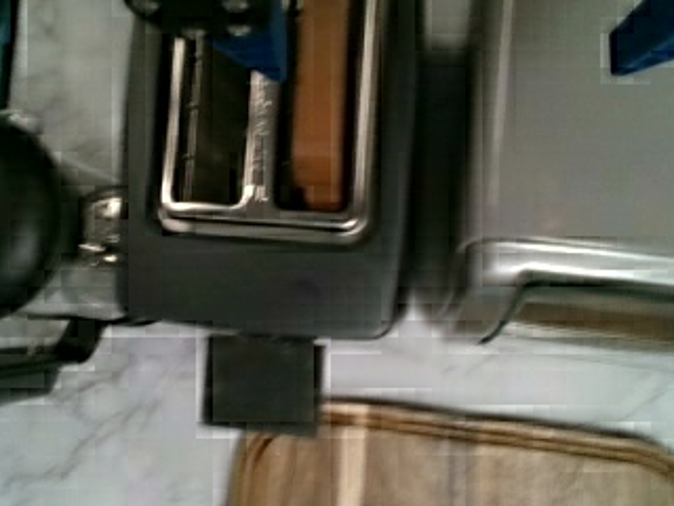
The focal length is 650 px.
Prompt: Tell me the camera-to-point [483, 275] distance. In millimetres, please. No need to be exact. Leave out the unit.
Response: 255

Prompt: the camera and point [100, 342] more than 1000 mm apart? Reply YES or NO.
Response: NO

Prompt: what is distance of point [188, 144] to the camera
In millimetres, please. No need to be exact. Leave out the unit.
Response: 323

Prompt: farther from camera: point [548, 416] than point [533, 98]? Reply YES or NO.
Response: YES

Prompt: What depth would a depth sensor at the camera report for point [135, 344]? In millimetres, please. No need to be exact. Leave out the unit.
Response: 480

